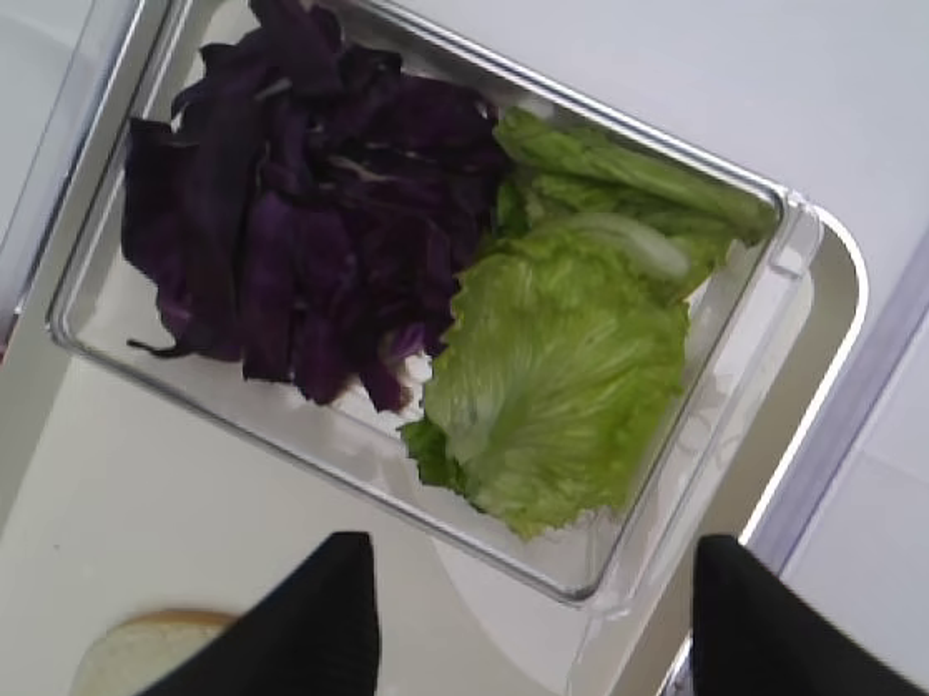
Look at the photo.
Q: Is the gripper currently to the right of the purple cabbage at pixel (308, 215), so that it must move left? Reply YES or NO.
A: YES
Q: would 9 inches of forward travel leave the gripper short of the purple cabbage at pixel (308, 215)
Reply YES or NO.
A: NO
